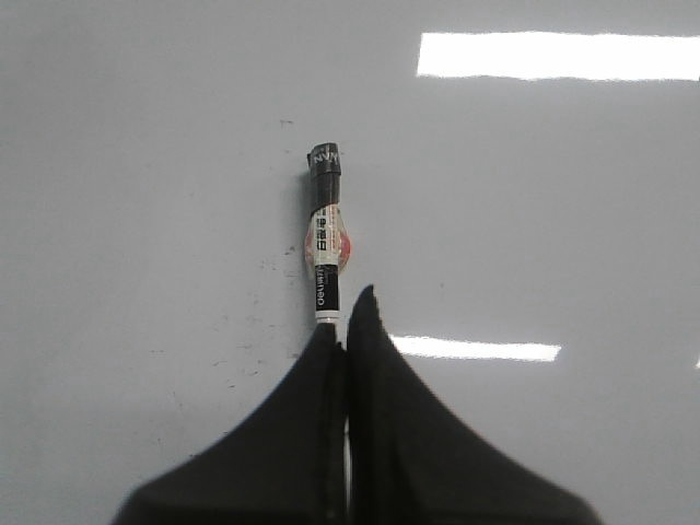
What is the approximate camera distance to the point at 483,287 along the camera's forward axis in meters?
0.35

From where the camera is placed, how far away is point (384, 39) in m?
0.39

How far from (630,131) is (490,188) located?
10.8cm

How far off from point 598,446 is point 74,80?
0.42 metres

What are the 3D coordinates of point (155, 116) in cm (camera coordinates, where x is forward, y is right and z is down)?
(37.3, -13.5, -8.4)

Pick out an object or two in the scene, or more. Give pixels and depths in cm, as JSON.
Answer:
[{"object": "whiteboard", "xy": [131, 163], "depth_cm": 36.5}, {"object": "black marker", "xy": [324, 234], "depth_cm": 31.5}]

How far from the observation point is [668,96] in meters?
0.38

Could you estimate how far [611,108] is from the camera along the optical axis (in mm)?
379

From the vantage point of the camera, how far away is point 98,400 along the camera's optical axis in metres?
0.33

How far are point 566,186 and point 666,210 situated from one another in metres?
0.07

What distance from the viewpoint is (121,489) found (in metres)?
0.32

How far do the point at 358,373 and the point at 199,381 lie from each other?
0.25 metres

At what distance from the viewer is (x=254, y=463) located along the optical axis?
0.07 m

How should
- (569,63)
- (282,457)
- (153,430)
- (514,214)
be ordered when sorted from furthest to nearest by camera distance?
(569,63) → (514,214) → (153,430) → (282,457)

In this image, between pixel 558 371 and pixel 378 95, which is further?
pixel 378 95

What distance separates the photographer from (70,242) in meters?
0.35

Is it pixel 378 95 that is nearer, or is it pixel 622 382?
pixel 622 382

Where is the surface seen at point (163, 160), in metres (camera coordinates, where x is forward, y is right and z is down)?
(0.366, -0.127, -0.053)
